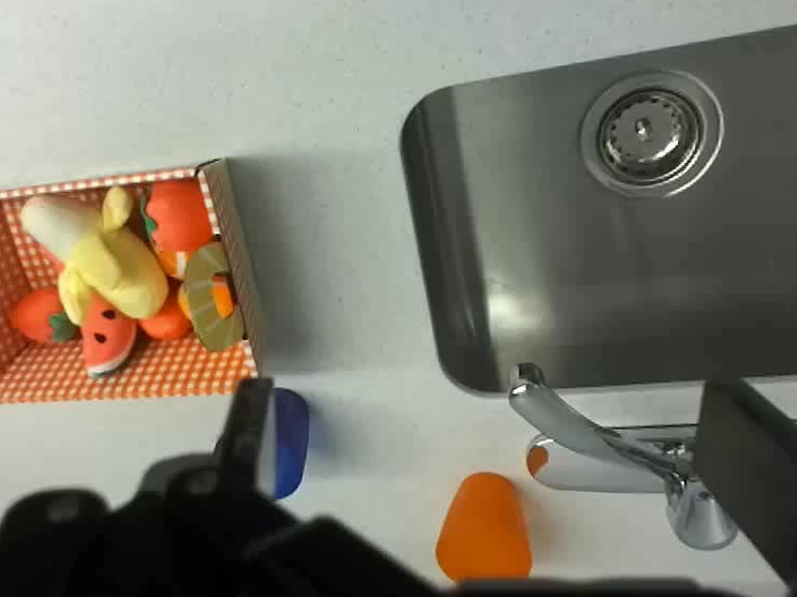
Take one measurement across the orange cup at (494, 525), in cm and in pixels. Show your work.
True size ≈ 6.7 cm
Endpoints: (442, 529), (524, 523)
Size in pixels = √((524 − 442)² + (529 − 523)²) = 82 px
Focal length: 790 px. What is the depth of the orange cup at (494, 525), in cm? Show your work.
Distance from the camera = focal length × true size ÷ size in pixels = 790 × 6.7 ÷ 82 = 64.5 cm
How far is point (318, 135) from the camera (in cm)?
59.7
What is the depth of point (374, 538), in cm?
77.5
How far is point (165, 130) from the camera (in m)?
0.623
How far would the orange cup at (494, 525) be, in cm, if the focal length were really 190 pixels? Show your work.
Distance from the camera = focal length × true size ÷ size in pixels = 190 × 6.7 ÷ 82 = 15.5 cm
